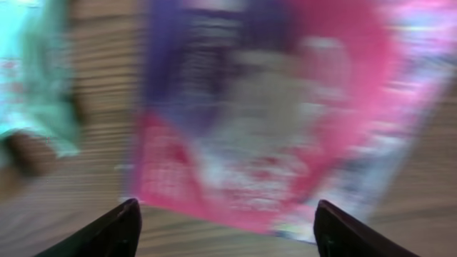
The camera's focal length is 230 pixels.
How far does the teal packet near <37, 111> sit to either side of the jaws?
113mm to the left.

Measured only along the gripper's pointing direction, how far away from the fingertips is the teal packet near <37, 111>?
Approximately 56mm.

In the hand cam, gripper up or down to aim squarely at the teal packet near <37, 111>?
Up.

